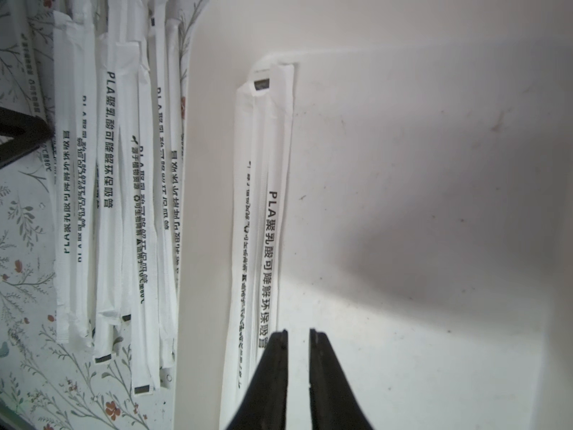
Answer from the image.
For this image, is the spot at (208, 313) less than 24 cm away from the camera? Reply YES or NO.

YES

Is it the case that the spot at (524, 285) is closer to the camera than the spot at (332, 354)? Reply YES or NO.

NO

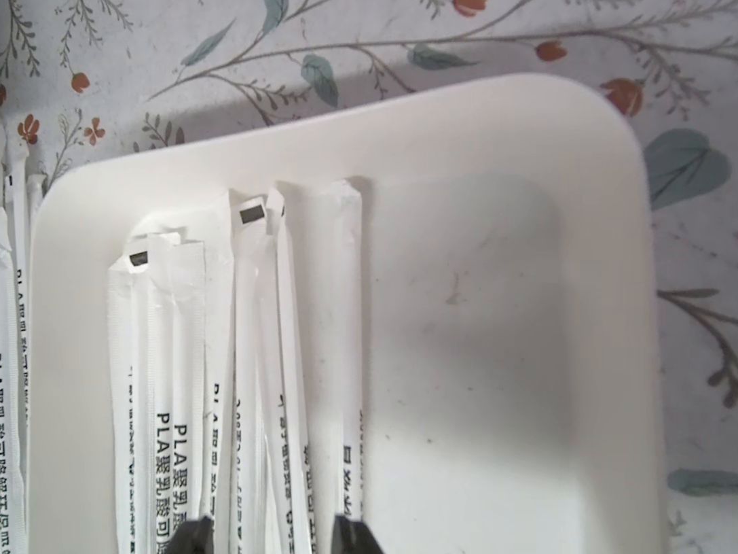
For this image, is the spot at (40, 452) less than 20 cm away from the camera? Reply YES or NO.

YES

